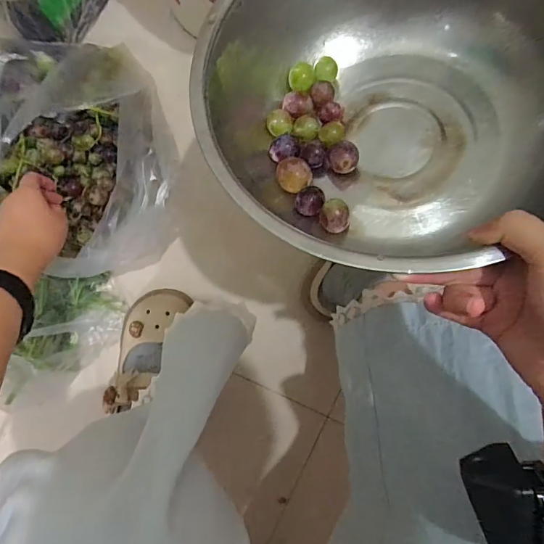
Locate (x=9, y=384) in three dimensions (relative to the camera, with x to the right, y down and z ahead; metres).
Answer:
(-0.351, 0.151, 0.549)

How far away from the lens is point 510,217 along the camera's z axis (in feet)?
0.724

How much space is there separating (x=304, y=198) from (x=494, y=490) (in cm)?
23.8

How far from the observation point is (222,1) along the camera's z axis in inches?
12.09

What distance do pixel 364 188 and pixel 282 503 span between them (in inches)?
22.08

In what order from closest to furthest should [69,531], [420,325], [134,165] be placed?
1. [69,531]
2. [420,325]
3. [134,165]

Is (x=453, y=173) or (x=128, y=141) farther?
(x=128, y=141)

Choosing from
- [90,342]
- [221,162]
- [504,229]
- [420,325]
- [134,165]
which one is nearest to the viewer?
[504,229]

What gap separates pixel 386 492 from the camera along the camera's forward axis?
1.242ft

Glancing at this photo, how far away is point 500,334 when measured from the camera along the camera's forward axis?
245 millimetres

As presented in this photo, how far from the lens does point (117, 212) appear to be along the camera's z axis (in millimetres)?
548

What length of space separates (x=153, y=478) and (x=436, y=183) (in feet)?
1.026

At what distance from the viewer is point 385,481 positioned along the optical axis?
38.2 cm

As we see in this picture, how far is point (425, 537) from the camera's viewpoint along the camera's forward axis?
306 millimetres

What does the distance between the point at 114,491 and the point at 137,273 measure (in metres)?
0.489

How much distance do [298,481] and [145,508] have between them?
0.551 metres

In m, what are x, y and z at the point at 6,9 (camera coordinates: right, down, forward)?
(-0.336, -0.332, 0.518)

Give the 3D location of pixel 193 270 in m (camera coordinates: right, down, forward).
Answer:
(-0.130, -0.003, 0.677)

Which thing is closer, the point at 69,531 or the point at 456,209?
the point at 69,531

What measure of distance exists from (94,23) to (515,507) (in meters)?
0.777

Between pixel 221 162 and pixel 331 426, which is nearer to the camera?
pixel 221 162

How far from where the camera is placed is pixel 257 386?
69.4 centimetres

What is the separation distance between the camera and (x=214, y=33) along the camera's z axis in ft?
1.016
